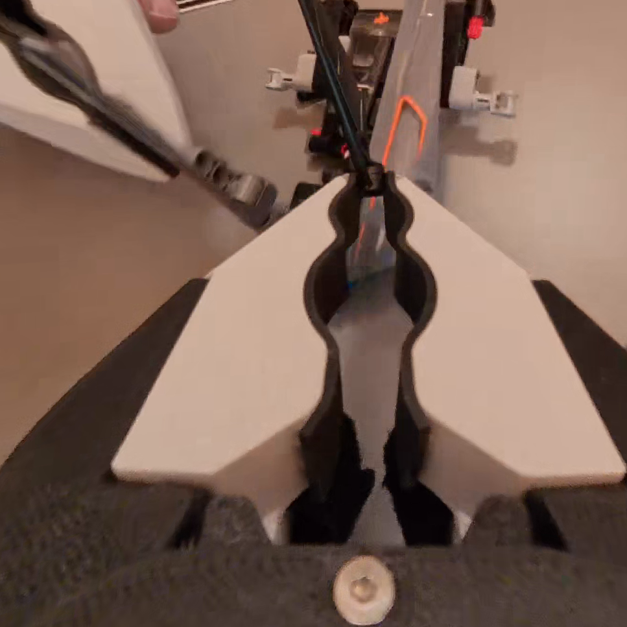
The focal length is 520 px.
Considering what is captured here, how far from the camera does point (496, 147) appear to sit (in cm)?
18.1

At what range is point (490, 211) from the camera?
0.578ft

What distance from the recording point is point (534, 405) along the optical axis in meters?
0.072

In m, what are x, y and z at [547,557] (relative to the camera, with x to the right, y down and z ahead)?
(0.024, 0.024, 0.054)

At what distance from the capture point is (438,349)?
0.264 ft

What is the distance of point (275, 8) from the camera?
0.242 meters

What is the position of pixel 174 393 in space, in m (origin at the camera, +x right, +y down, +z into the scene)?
(-0.018, 0.010, 0.078)

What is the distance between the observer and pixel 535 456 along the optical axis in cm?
6.7

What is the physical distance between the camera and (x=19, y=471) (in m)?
0.072

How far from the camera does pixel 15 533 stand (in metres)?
0.066

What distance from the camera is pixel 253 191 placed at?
15.6cm

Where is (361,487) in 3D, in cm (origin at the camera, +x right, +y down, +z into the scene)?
(1.7, 5.1, 17.1)
